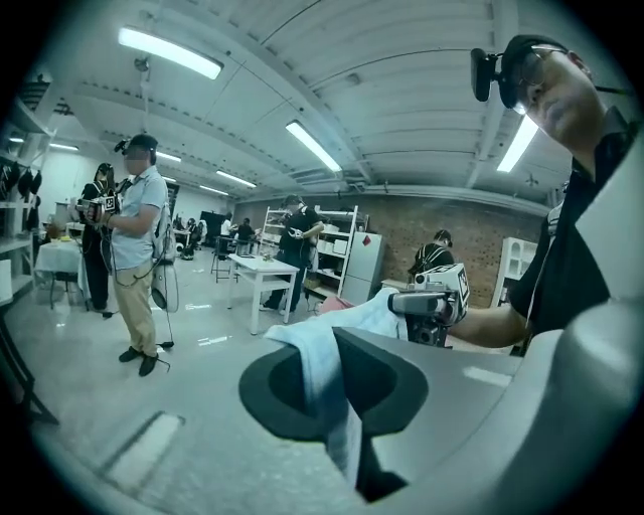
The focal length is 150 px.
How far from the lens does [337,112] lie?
162.4 cm

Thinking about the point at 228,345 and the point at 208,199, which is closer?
the point at 228,345

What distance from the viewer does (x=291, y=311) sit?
224.8 cm

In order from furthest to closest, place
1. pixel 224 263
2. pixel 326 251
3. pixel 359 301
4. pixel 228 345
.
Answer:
pixel 224 263
pixel 326 251
pixel 359 301
pixel 228 345

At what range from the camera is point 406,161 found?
2337mm

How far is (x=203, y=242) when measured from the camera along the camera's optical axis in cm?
521.1

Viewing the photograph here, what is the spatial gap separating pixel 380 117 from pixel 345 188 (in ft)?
6.489

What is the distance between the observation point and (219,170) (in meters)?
3.284

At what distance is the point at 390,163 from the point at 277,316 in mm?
3311

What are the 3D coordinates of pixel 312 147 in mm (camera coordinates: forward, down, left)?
(2000, -1545, 184)

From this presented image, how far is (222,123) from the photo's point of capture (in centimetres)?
192.1

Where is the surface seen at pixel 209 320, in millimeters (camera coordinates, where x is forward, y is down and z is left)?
(1507, 837, 1397)

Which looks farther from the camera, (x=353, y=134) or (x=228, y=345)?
(x=353, y=134)

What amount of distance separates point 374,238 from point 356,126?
1855 mm

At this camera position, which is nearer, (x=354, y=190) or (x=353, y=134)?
(x=353, y=134)

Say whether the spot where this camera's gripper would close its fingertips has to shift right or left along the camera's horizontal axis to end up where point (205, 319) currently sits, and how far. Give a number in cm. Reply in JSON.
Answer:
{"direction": "left", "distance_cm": 146.2}

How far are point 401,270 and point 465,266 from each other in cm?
123.5

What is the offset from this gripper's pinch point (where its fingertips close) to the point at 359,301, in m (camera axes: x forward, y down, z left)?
(2.605, 0.866, -0.636)

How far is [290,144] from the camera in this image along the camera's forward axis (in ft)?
8.379

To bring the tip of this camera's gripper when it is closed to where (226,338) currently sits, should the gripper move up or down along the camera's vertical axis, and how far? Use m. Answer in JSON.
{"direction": "down", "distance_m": 0.861}

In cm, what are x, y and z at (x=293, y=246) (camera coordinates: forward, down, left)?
(209.1, -6.7, 43.8)

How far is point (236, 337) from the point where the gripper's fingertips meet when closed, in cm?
182.9

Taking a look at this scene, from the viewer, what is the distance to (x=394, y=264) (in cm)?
299.7

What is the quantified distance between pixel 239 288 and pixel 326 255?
196.3cm

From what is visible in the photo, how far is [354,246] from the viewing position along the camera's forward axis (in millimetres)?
2869

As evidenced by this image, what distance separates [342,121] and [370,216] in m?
2.077

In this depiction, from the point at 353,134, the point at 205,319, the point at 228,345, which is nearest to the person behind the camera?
the point at 228,345
